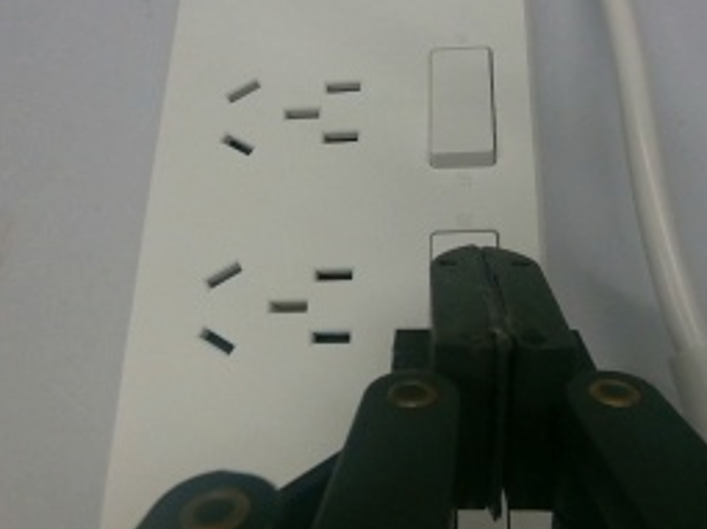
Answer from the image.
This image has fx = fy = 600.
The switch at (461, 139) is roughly 1.3 centimeters across.
